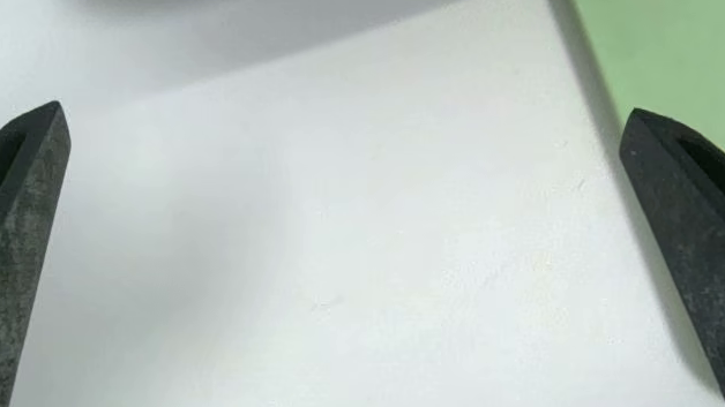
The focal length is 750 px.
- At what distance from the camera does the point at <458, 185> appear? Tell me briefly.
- Somewhere near 35.7 cm.
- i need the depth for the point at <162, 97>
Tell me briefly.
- 38.7 cm from the camera.
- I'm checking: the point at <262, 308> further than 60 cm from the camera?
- no
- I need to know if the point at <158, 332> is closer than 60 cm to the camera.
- yes
